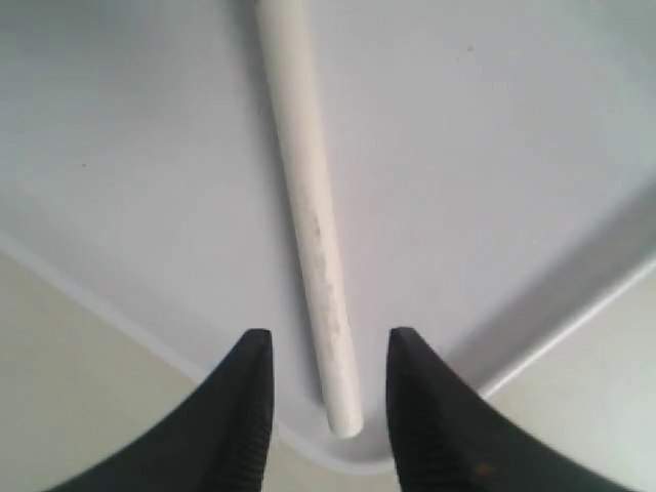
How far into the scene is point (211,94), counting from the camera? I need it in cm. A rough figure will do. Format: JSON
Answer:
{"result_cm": 16}
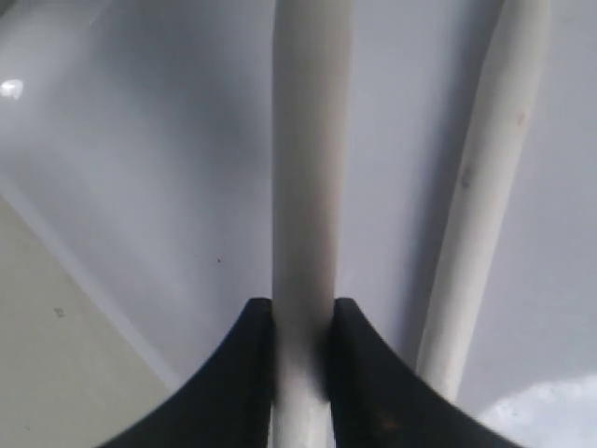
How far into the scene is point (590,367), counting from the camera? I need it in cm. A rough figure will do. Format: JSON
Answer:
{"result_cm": 15}
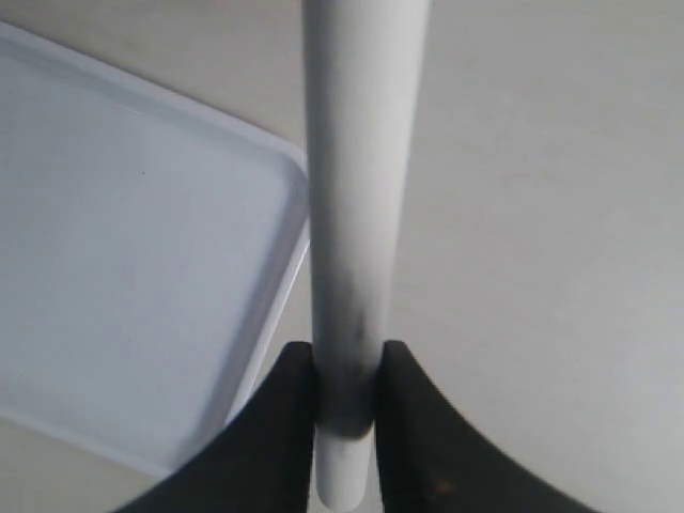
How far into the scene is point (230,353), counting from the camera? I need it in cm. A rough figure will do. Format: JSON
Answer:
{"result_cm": 29}
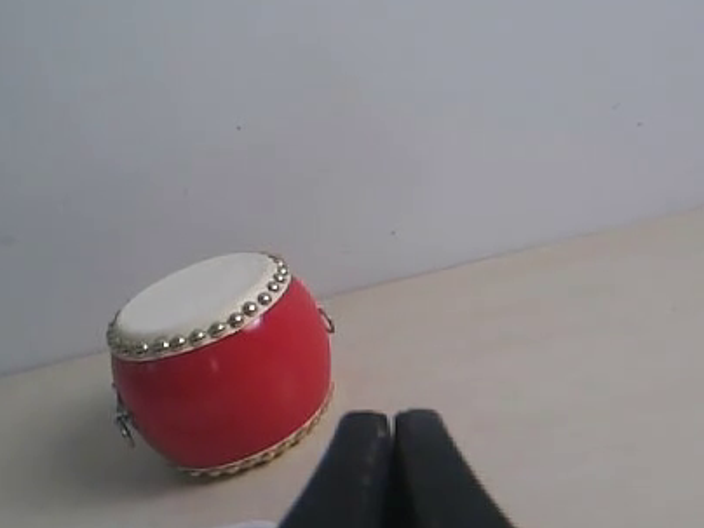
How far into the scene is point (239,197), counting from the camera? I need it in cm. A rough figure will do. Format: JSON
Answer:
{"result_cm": 69}
